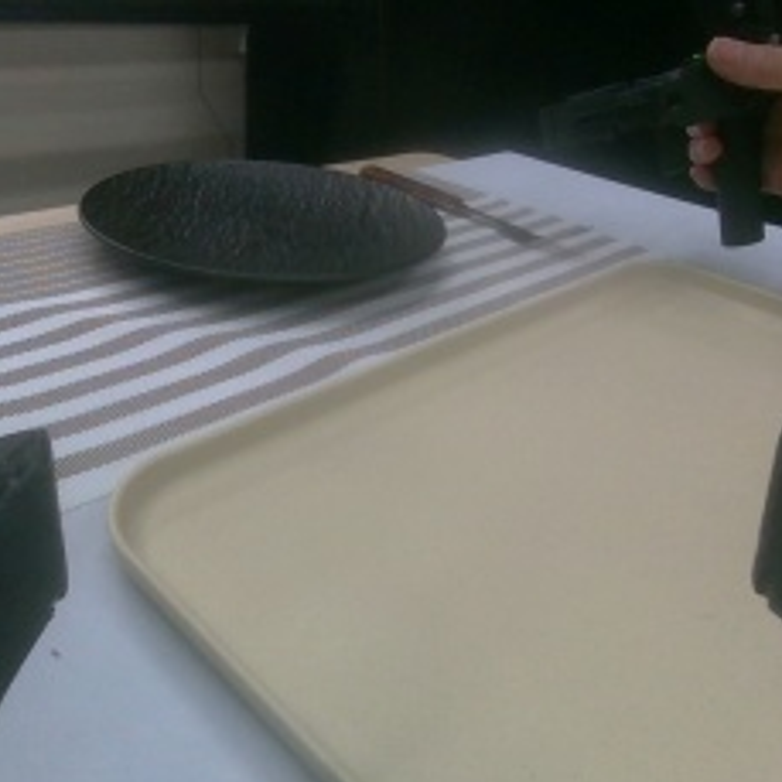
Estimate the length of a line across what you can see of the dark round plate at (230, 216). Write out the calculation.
Physical size ≈ 20.3 cm
Edge pixels: (80, 205), (440, 235)
Apparent size = √((440 - 80)² + (235 - 205)²) = 361 px
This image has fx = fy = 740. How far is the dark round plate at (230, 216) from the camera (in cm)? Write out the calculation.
Depth = focal length · physical size / apparent size = 740 · 20.3 / 361 = 41.6 cm
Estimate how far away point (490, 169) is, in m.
0.657
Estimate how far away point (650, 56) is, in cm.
102.4
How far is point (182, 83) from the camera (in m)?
1.670
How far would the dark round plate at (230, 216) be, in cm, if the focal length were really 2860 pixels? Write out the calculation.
Depth = focal length · physical size / apparent size = 2860 · 20.3 / 361 = 160.8 cm
